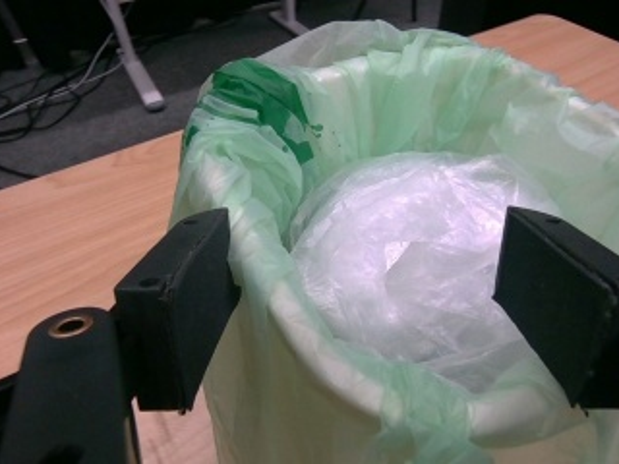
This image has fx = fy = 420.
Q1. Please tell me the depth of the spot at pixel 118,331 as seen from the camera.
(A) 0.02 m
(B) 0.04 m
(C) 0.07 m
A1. C

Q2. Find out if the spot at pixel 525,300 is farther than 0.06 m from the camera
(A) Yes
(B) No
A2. A

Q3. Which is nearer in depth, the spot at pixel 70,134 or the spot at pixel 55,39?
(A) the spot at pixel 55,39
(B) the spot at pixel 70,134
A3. B

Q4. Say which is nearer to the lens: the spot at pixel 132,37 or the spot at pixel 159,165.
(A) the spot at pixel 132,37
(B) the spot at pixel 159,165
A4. B

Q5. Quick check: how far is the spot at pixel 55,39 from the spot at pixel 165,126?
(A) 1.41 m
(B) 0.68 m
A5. B

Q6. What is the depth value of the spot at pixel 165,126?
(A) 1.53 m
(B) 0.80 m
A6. A

